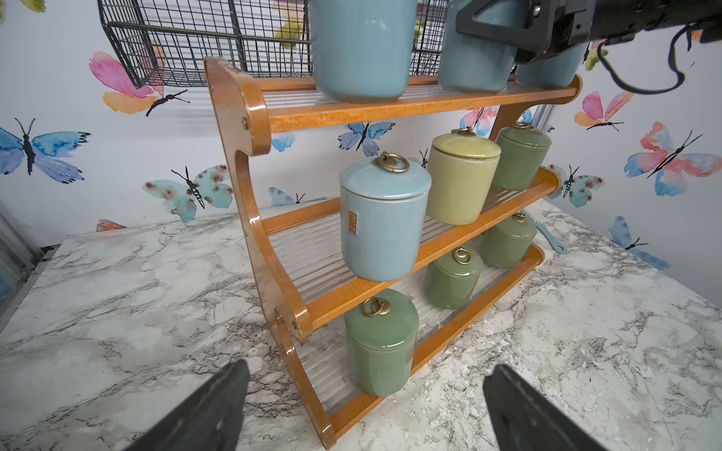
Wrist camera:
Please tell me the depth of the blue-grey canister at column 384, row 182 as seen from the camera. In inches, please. 7.6in.
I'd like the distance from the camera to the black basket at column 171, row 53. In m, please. 0.366m.
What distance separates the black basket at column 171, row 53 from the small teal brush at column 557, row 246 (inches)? 31.5in.
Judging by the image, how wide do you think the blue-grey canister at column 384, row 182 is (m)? 0.070m.
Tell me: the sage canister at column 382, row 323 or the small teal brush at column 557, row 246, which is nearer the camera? The sage canister.
